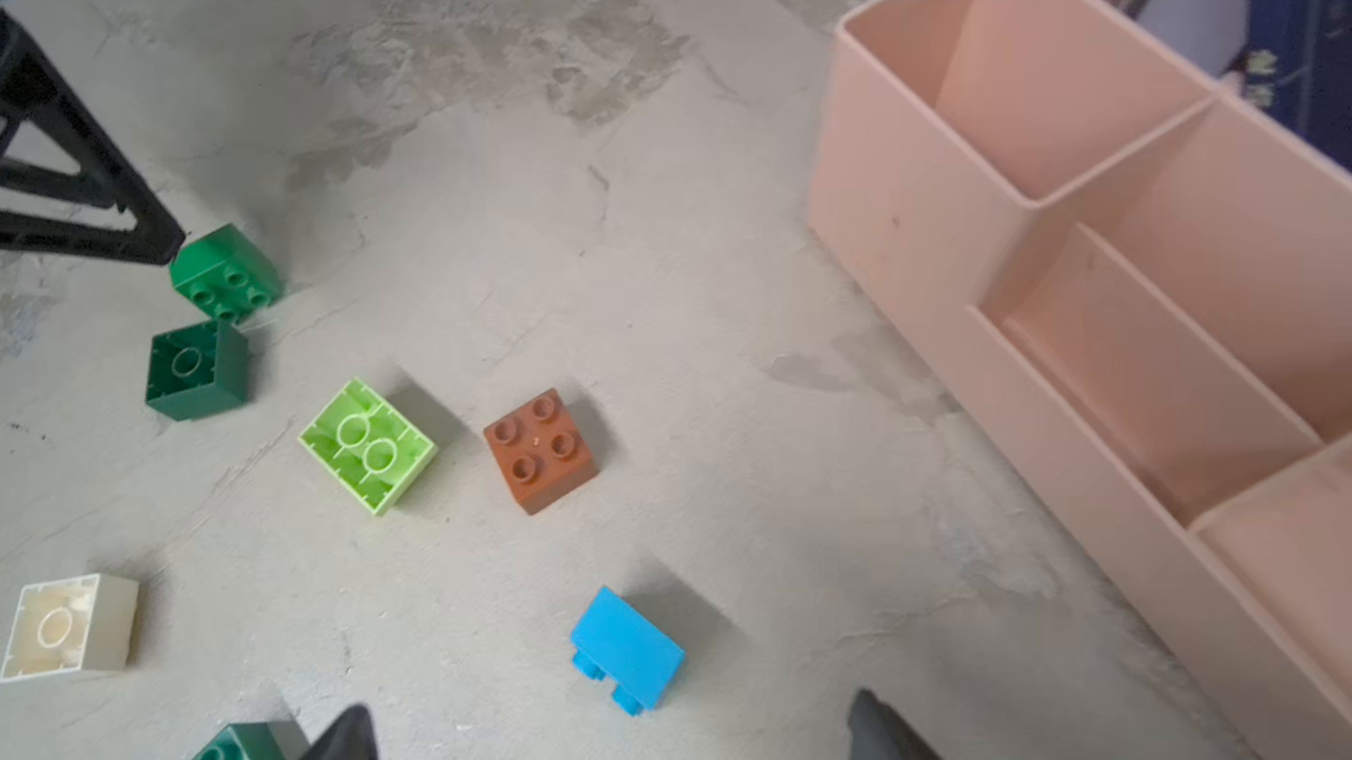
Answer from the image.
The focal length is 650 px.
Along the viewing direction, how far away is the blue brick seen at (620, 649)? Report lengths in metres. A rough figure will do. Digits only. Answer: 0.20
